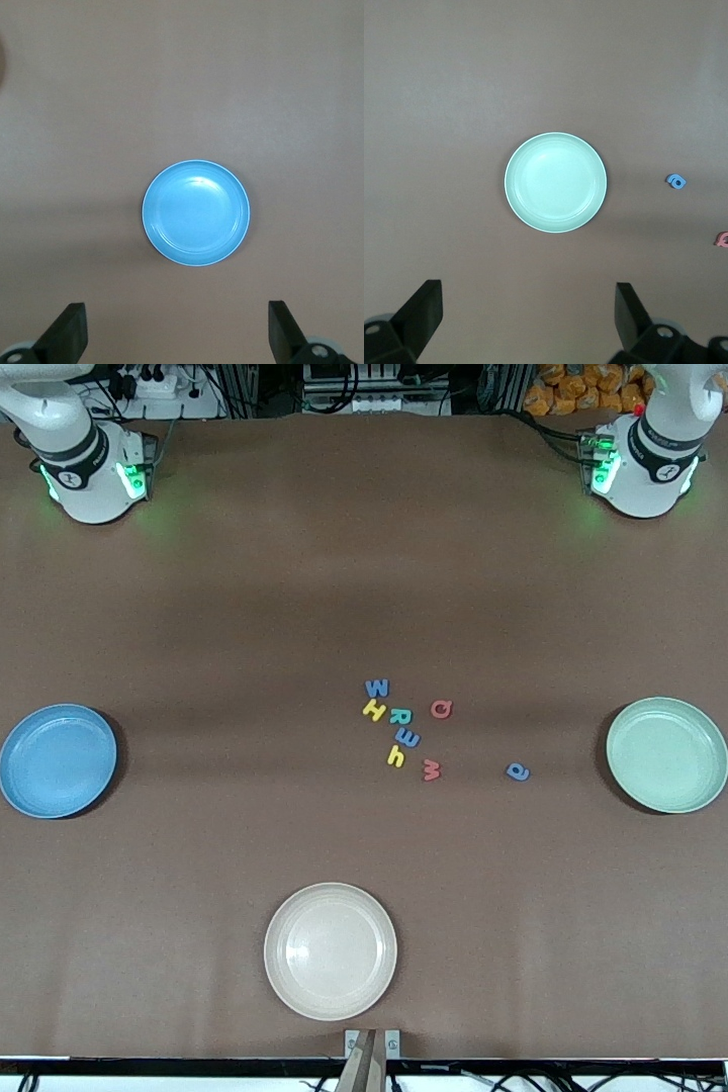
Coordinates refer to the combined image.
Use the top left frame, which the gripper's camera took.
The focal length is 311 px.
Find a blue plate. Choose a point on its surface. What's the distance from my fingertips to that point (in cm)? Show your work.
Where the fingertips would meet: pixel (178, 305), depth ≈ 16.4 cm
Blue plate: pixel (195, 211), depth ≈ 58.5 cm
Ahead = object depth − fingertip depth = 58.5 − 16.4 = 42.1 cm
Right of the fingertips ≈ 0.5 cm
Down from the fingertips ≈ -2.5 cm
Total distance = √(ahead² + right² + down²) = √(42.1² + 0.5² + (-2.5)²) = 42.2 cm
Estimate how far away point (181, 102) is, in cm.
57.1
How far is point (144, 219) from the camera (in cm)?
57.0
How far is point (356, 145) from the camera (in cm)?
57.4
